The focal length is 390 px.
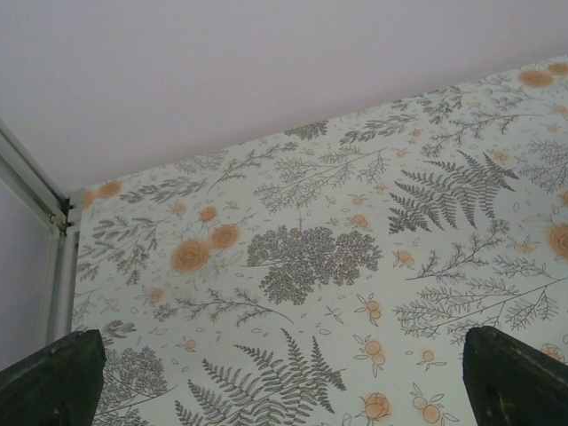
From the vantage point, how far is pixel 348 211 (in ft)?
1.332

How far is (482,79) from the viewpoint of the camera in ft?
1.714

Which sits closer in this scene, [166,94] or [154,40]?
[154,40]

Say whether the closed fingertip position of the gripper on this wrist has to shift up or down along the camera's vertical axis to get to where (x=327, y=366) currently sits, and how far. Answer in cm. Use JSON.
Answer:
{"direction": "down", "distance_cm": 8.9}

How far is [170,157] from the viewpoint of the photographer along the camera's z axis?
1.632ft

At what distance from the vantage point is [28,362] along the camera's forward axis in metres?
0.072

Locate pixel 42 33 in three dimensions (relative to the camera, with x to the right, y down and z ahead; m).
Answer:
(-0.230, -0.171, 0.355)

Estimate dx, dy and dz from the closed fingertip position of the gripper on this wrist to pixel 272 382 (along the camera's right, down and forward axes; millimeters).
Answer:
(-8, 101, 211)

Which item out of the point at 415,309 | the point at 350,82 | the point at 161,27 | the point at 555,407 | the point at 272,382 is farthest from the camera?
the point at 350,82

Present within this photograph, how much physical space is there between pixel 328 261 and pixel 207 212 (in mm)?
148

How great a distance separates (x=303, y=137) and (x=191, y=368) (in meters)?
0.300

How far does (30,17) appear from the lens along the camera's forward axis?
13.53 inches

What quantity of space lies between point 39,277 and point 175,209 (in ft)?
0.593

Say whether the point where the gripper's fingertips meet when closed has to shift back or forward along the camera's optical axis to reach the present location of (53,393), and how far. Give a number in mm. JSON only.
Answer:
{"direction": "back", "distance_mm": 21}

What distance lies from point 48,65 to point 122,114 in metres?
0.085

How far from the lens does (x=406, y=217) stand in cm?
39.2

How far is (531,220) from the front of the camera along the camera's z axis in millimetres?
374

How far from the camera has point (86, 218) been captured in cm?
44.1

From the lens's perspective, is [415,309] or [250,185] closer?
[415,309]

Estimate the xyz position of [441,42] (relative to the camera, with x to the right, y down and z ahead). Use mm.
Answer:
(197, -214, 484)

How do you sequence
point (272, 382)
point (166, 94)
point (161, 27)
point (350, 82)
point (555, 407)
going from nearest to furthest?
point (555, 407), point (272, 382), point (161, 27), point (166, 94), point (350, 82)

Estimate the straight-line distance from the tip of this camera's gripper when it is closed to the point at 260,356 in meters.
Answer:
0.241

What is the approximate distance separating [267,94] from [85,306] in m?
0.311

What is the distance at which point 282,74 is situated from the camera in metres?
0.457

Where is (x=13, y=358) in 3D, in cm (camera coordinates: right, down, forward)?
(-26.4, 14.2, 36.4)

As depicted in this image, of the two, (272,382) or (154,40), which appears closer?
(272,382)

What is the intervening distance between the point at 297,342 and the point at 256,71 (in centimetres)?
30.2
